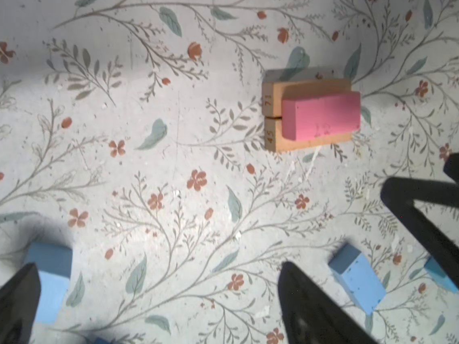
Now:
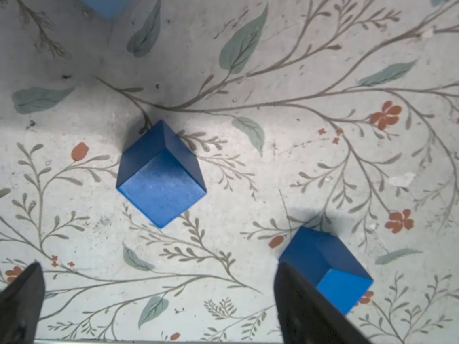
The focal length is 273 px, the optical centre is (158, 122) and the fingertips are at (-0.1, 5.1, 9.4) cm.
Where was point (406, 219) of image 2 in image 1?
[277, 334]
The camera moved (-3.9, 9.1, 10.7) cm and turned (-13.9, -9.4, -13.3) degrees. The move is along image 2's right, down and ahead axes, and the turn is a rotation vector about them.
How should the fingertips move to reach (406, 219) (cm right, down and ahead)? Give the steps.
In image 1: (277, 334)
Lens distortion: small
Corrected for the turn = (277, 334) rotated by (13.9, 9.4, 13.3) degrees = (269, 277)
Disparity in x = 269 - 406 = -137 px
Pixels from centre = 269 - 158 = 111 px
Depth = (focal length × move right - pixels from centre × move ahead) / disparity = (273 × (-3.9) - 111 × 10.7) / (-137) = (-1064.7 - 1187.7) / (-137) = -2252.4 / (-137) = 16.4 cm
Right of the camera ≈ 14.9 cm
Down from the camera ≈ 5.4 cm
Offset = (right, down, depth) - fingertips = (14.9, 5.4, 16.4) - (-0.1, 5.1, 9.4) = (15.0, 0.3, 7.0) cm
Would the fingertips close on that exact spot? no
